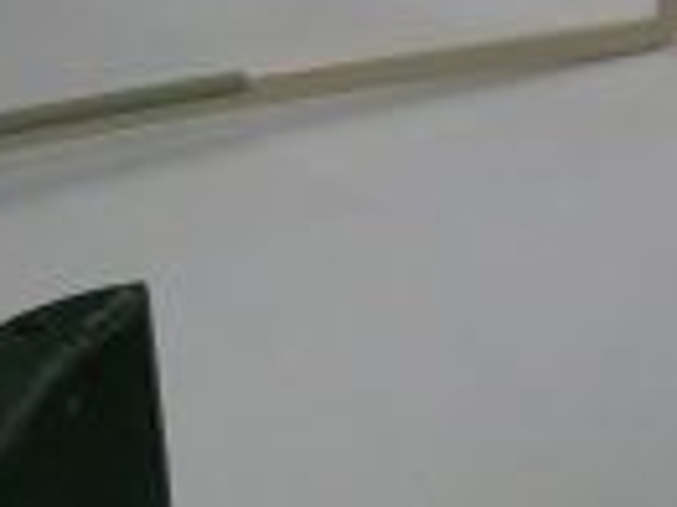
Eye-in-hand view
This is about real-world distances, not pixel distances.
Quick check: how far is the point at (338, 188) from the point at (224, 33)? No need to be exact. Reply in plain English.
That's roughly 4 inches.
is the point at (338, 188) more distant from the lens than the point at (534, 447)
yes
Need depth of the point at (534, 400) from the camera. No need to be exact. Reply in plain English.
10 inches from the camera.
